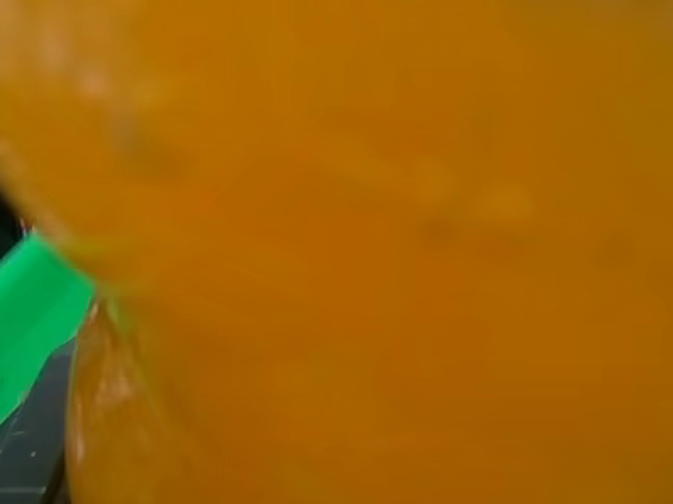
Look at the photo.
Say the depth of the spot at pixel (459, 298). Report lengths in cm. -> 5.3 cm.
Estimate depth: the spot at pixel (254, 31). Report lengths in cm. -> 6.6 cm.
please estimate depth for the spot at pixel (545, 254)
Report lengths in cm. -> 5.3 cm.
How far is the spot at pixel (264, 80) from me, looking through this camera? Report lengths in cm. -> 6.3 cm.
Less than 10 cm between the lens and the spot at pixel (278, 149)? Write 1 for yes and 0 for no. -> 1
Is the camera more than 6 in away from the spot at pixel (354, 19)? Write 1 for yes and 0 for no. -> 0
